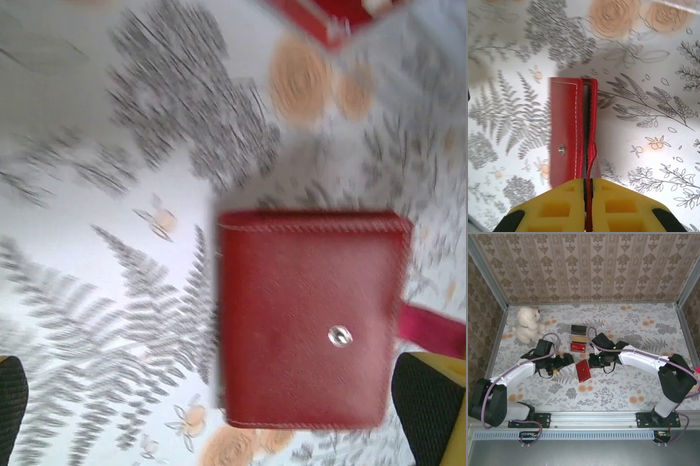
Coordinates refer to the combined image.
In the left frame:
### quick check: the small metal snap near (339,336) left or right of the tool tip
Right

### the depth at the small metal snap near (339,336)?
About 6.4 inches

